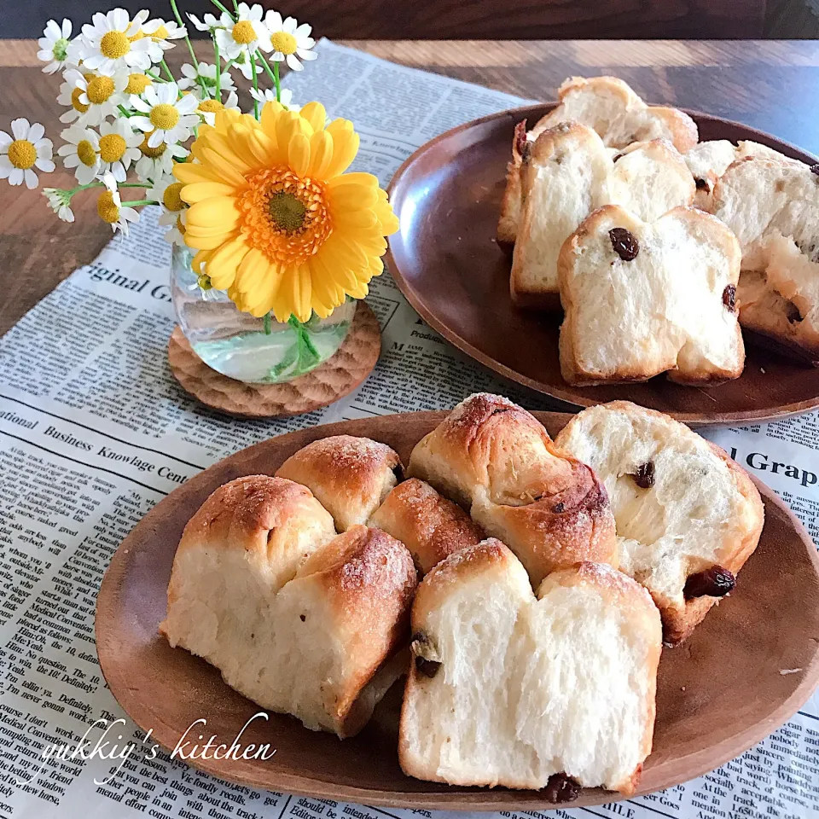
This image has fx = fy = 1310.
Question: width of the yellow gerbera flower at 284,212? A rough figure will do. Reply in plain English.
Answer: roughly 9 cm

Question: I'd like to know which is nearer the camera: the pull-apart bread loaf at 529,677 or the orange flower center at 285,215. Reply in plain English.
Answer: That would be the pull-apart bread loaf.

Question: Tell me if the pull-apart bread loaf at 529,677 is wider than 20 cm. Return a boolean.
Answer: false

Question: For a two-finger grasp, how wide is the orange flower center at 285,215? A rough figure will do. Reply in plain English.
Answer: Just about 4 cm.

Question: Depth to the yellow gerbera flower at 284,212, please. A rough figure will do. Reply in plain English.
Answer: It's about 54 cm away.

